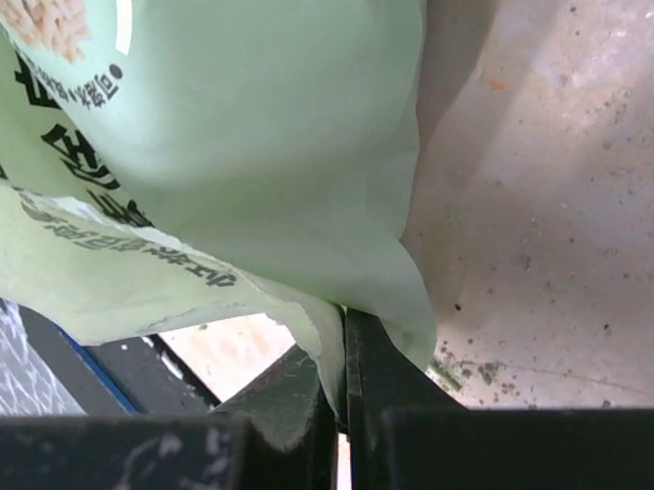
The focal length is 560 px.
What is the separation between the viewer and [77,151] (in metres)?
0.122

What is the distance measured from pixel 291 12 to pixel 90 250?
0.077m

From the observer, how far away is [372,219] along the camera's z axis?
12.6 centimetres

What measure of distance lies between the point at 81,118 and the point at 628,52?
99 millimetres

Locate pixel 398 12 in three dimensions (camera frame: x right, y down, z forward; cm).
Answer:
(1.3, -4.3, 10.2)

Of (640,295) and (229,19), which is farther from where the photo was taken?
(640,295)

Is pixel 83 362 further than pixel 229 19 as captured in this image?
Yes

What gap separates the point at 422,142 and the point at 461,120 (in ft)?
0.039

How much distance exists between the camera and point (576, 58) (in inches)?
3.96

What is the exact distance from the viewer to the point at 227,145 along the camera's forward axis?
0.330ft

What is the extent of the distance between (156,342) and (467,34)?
8.24 inches

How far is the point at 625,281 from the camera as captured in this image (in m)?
0.111

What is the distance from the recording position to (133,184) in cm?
10.7

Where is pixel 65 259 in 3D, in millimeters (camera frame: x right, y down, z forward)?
(-62, 3, 137)

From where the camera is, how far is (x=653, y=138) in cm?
9.7

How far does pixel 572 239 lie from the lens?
115mm
